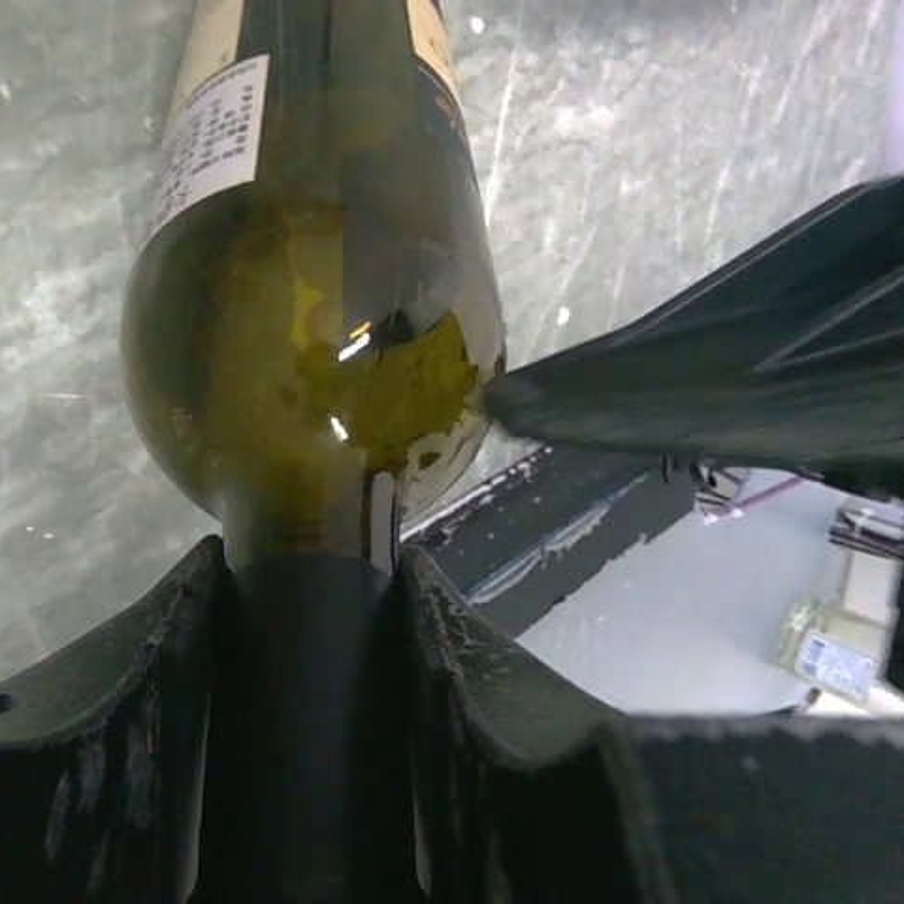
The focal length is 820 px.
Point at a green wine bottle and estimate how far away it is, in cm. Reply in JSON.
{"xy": [309, 343], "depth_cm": 12.6}
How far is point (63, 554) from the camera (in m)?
0.298
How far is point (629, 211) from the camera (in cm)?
46.5
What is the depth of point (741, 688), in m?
0.807
